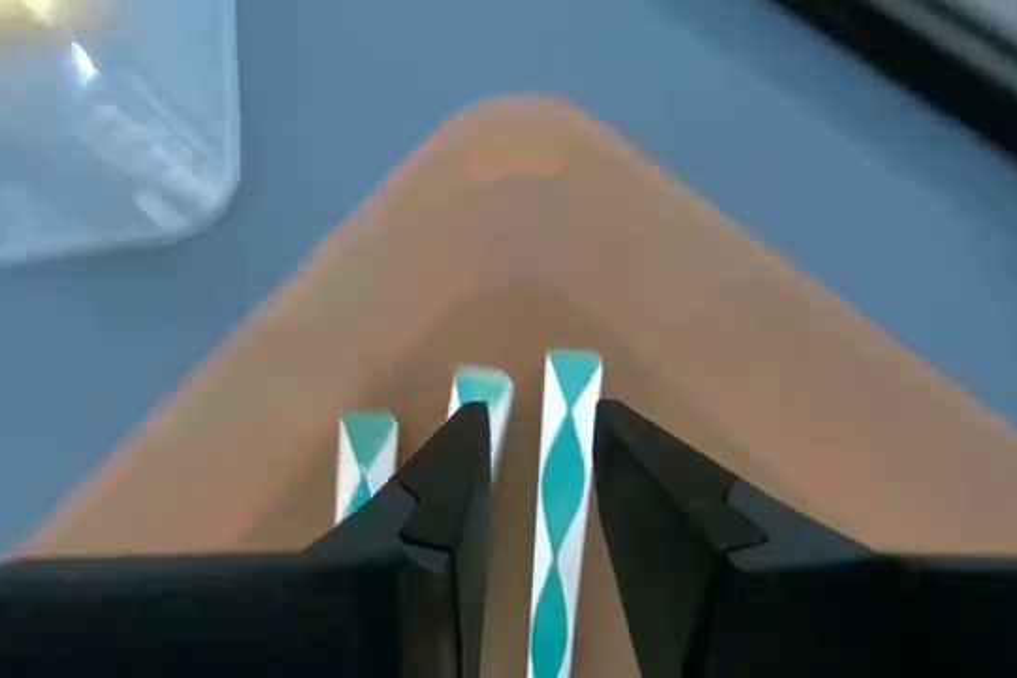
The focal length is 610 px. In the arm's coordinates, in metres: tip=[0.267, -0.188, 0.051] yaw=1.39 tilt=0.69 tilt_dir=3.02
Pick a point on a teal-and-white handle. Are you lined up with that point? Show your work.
Teal-and-white handle: at (573, 366)
Going straight down, the gripper lands at: (525, 474)
Gap right in the picture: about 0.012 m
Gap up in the picture: about 0.027 m
Picture right, in the arm's axes = (cos(yaw), sin(yaw)) = (cos(1.39), sin(1.39)) = (0.180, 0.984)
Picture up, in the arm's axes = (-sin(yaw), cos(yaw)) = (-0.984, 0.180)
Move = gap right * picture right + gap up * picture up = 0.012 * (0.180, 0.984) + 0.027 * (-0.984, 0.180) = (-0.024, 0.017) m
Target = tip + move = (0.267, -0.188) + (-0.024, 0.017) = (0.243, -0.171) m
Length of the move = sqrt((-0.024)^2 + 0.017^2) = 0.029 m
Lined up (within 0.02 m)? 0.029 >= 0.02, so no
